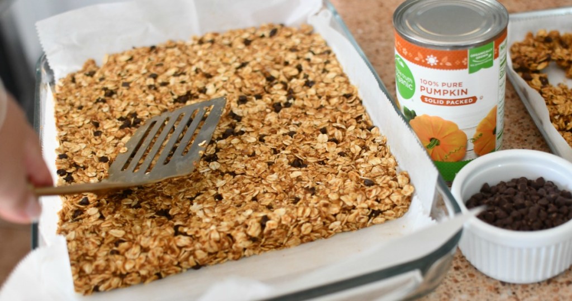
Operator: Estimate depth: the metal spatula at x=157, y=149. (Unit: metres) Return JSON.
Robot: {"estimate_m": 0.595}
